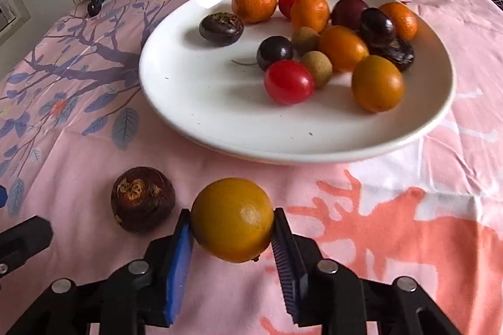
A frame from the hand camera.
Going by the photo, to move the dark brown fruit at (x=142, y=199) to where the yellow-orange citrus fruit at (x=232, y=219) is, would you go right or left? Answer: right
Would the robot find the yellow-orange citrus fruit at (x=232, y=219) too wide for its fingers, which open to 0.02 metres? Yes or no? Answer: yes
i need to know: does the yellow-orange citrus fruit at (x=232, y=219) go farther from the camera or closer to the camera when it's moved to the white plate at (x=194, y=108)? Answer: farther
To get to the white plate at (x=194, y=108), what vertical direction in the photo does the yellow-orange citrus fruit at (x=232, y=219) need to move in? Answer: up
